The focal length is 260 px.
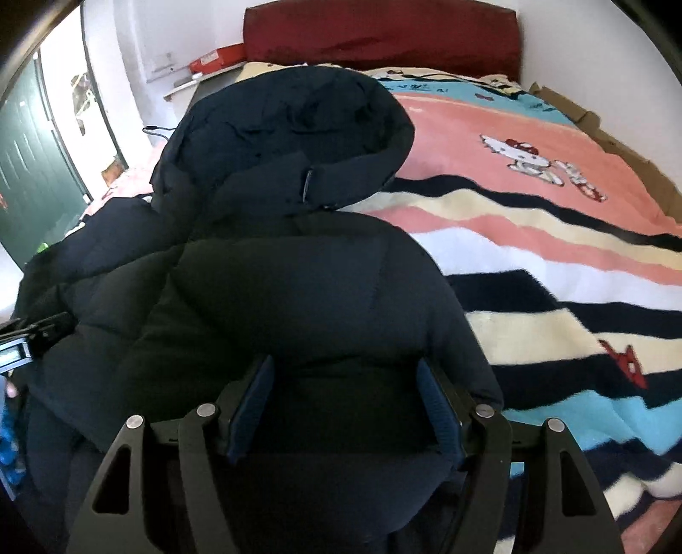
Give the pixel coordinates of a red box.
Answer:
(212,66)

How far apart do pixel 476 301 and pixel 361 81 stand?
11.91 inches

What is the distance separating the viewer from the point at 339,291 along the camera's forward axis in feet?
0.385

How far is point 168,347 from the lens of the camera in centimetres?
10.0

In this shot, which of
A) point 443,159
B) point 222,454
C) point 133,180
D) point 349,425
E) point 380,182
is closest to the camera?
point 222,454

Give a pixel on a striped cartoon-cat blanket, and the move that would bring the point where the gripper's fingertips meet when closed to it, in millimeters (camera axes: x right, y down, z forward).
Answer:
[532,264], offset (173, -60, 73)

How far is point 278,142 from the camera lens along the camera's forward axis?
317mm

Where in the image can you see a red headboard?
(383,38)

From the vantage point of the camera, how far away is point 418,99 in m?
0.590

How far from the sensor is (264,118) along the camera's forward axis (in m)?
0.286

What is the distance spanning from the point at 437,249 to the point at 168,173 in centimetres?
30.7

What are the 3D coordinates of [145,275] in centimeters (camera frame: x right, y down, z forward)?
(-12.4, -0.9, 12.6)

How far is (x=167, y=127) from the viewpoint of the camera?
89.9 centimetres

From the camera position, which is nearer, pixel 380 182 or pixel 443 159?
pixel 380 182

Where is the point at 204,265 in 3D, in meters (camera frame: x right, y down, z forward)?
(-0.074, -0.013, 0.122)

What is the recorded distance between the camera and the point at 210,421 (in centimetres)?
6.5

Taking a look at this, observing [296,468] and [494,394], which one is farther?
[494,394]

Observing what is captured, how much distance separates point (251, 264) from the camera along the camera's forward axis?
12.1cm

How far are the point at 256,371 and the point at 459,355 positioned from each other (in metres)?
0.088

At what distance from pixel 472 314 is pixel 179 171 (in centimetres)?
33.4
